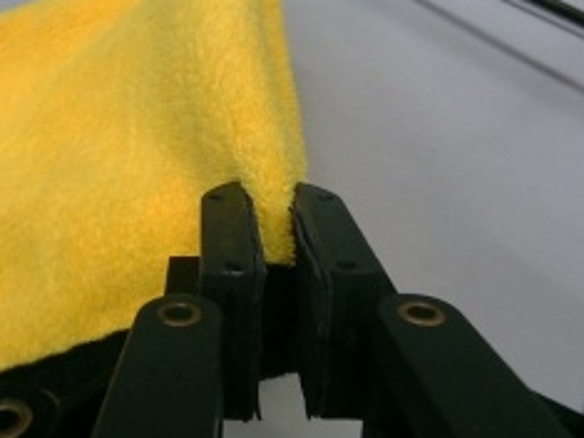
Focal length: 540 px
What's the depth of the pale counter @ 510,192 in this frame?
180 millimetres
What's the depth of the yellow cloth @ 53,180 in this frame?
156 millimetres
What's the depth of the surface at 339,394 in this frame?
81 millimetres
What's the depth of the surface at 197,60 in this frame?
132 millimetres
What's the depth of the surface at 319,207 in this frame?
100 millimetres
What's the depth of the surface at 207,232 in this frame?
88 millimetres
